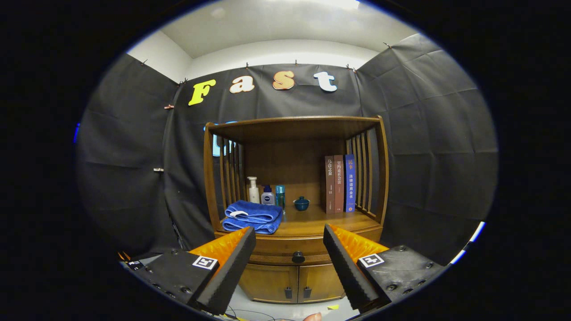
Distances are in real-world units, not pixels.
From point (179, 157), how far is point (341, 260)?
1393 millimetres

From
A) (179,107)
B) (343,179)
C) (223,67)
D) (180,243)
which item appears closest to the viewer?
(343,179)

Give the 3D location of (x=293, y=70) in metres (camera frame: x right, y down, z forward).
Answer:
(0.051, -1.127, 1.192)

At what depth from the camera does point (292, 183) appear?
736 mm

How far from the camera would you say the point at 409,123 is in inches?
27.39

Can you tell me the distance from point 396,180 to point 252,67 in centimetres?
179.3

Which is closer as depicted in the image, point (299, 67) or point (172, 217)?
point (172, 217)

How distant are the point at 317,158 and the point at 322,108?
2.224 ft

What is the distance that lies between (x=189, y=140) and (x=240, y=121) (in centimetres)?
98.6

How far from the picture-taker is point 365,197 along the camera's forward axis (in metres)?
0.520

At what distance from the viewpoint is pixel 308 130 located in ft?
1.695

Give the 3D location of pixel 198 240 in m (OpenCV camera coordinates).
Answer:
(-0.853, 0.802, 1.007)

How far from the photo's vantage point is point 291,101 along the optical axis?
1146 mm

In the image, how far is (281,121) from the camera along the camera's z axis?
40.4 centimetres

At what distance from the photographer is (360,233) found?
14.25 inches

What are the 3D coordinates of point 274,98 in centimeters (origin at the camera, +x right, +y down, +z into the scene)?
(-12.4, -68.1, 114.5)

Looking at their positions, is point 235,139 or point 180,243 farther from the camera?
point 180,243

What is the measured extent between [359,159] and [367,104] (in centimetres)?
91.6

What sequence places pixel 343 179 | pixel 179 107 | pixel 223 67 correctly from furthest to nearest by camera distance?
pixel 223 67, pixel 179 107, pixel 343 179

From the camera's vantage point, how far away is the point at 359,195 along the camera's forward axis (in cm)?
57.1

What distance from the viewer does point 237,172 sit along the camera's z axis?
648 millimetres

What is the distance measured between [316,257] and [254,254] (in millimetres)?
202
